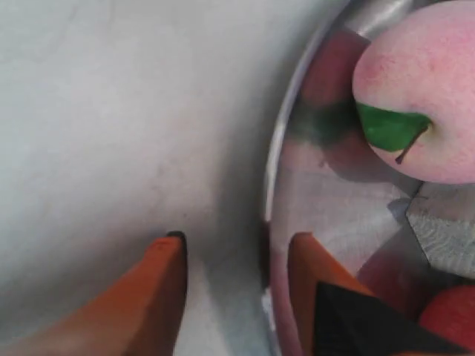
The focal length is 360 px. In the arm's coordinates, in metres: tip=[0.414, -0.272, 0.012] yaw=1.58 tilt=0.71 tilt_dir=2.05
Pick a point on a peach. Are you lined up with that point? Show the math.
Peach: at (415, 96)
Where the gripper would land if lowered straight down: (217, 248)
Error right in the picture ≈ 0.044 m
Error up in the picture ≈ 0.053 m
Picture right, in the arm's axes = (cos(yaw), sin(yaw)) = (cos(1.58), sin(1.58)) = (-0.009, 1.000)
Picture up, in the arm's axes = (-sin(yaw), cos(yaw)) = (-1.000, -0.009)
Move = error right × picture right + error up × picture up = 0.044 × (-0.009, 1.000) + 0.053 × (-1.000, -0.009) = (-0.053, 0.044) m
New position = tip + move = (0.414, -0.272) + (-0.053, 0.044) = (0.361, -0.228) m
Length of the move = √((-0.053)² + 0.044²) = 0.069 m
Lined up (within 0.02 m)? 0.069 ≥ 0.02, so no
